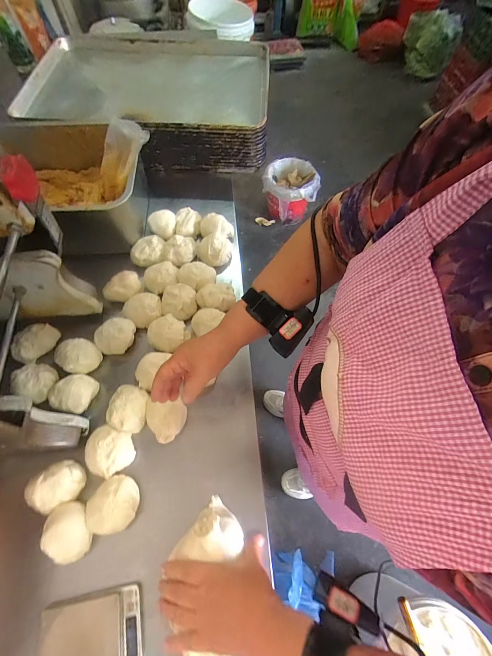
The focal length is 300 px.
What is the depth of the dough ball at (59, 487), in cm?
44.4
